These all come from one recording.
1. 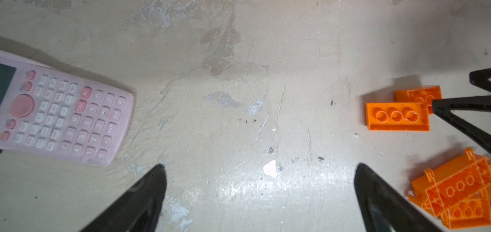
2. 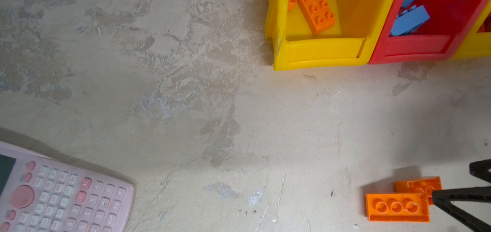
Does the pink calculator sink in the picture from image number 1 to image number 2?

Yes.

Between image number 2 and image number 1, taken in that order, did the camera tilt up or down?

Down.

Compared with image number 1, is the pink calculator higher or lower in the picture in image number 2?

Lower.

